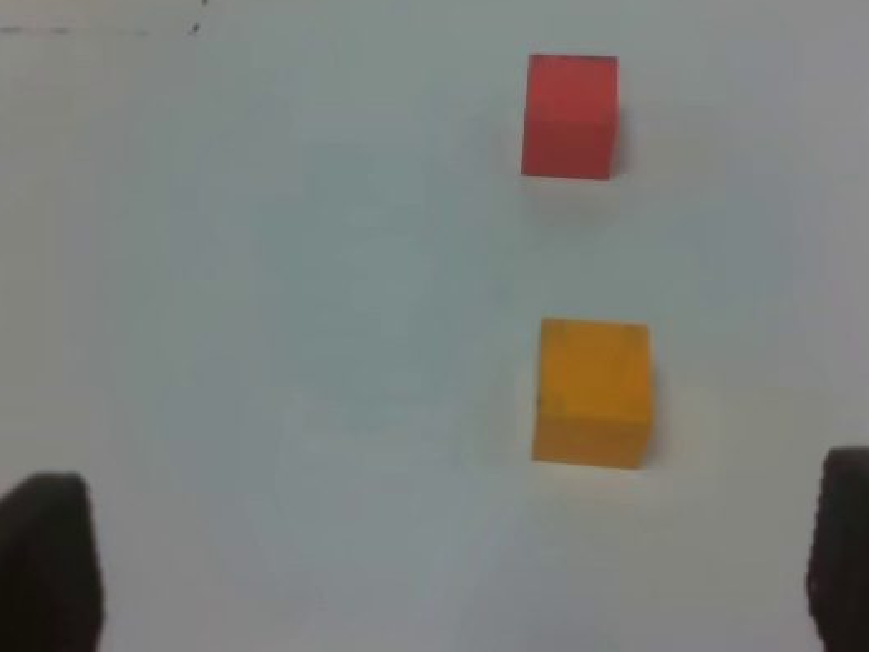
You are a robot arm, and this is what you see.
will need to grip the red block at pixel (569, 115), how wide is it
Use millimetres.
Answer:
40 mm.
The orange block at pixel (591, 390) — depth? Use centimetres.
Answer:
35.7 cm.
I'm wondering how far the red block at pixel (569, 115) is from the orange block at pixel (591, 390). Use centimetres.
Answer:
13.6 cm.
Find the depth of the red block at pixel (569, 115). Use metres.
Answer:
0.439 m.
